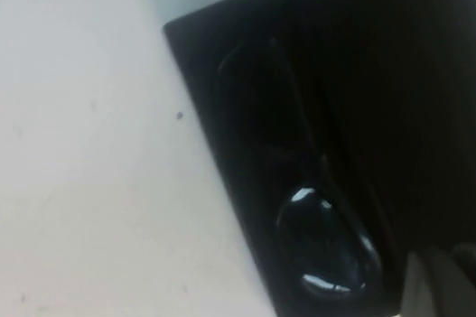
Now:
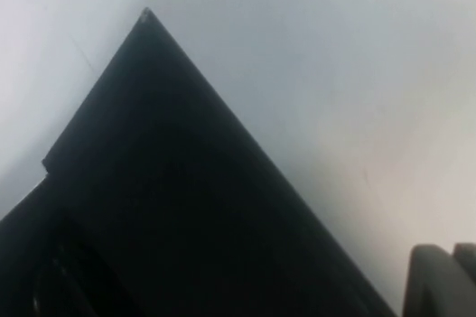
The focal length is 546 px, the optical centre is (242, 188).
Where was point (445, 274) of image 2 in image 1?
on the gripper
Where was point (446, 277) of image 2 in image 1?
on the gripper
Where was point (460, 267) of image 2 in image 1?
on the gripper
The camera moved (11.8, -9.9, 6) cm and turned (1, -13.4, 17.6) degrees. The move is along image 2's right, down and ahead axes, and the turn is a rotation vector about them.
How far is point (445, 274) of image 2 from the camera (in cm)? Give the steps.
Match in image 1: it moves with the camera, so can't triangulate
Depth ≈ 9.1 cm
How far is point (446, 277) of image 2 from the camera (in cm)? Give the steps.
Match in image 1: it moves with the camera, so can't triangulate
Depth ≈ 8.9 cm
